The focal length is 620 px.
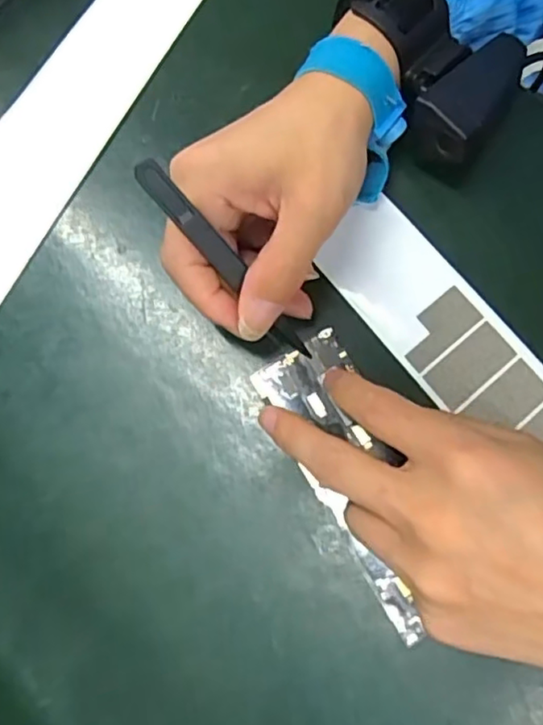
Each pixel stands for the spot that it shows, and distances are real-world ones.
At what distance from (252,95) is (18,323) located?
6.43 inches

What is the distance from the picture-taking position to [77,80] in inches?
12.27

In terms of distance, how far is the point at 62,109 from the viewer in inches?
12.23

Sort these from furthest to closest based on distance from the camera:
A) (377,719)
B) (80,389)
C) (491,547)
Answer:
(80,389) > (377,719) > (491,547)

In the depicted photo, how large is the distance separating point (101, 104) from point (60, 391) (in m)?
0.14

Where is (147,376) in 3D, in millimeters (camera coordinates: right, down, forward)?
(-55, 4, 293)

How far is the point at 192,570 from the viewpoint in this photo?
28.1cm

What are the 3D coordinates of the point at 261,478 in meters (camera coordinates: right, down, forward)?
(-0.003, 0.047, 0.282)

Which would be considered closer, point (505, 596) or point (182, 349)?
point (505, 596)

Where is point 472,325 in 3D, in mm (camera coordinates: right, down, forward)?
(92, -18, 278)

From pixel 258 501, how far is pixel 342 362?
6.9cm

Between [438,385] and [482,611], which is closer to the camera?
[482,611]

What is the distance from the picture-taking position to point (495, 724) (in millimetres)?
266

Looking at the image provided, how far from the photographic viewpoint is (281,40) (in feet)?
1.04

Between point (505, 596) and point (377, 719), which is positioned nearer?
point (505, 596)

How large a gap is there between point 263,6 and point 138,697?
33.3 cm

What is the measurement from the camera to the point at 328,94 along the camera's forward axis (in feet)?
0.80

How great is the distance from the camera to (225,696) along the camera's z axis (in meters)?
0.28

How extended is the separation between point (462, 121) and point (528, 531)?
6.51 inches

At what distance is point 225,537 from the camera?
0.28 metres

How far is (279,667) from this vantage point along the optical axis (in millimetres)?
274

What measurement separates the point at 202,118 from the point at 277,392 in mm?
148

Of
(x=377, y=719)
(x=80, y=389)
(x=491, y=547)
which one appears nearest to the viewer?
(x=491, y=547)
